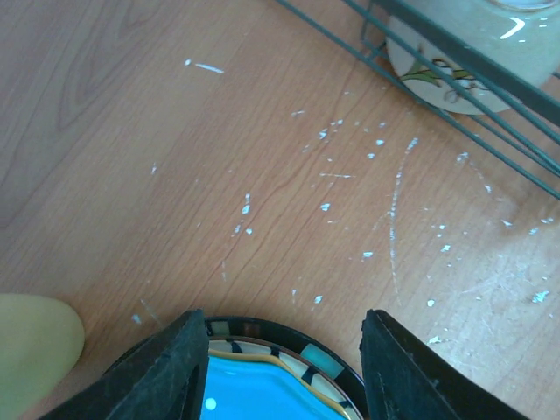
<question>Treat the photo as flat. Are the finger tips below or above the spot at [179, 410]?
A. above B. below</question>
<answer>A</answer>
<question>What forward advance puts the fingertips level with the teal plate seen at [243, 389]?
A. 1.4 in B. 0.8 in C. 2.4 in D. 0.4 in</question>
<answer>C</answer>
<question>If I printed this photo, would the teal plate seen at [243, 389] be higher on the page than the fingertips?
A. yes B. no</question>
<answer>B</answer>
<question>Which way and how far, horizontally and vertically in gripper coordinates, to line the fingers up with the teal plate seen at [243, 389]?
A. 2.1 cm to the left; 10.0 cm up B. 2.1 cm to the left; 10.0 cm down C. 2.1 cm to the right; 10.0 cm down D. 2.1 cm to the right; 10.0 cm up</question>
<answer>B</answer>
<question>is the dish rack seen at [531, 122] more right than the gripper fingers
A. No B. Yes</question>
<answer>B</answer>
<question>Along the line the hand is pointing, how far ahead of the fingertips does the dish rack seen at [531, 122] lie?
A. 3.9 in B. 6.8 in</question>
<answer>B</answer>
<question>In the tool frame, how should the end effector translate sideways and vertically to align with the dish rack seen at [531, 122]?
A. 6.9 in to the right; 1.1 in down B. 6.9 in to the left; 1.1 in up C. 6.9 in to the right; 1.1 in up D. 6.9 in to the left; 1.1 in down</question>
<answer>C</answer>
